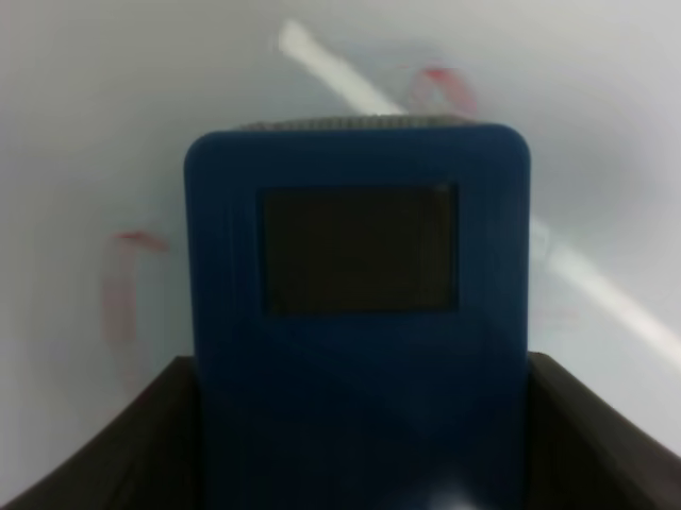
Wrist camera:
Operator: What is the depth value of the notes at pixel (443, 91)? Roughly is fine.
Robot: 5 in.
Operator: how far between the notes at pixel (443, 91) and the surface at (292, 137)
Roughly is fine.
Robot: 2 in.
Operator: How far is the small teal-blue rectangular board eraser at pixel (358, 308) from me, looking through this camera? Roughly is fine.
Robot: 4 in.
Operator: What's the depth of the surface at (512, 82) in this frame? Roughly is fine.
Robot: 5 in.
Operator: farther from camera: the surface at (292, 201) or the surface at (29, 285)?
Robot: The surface at (29, 285).
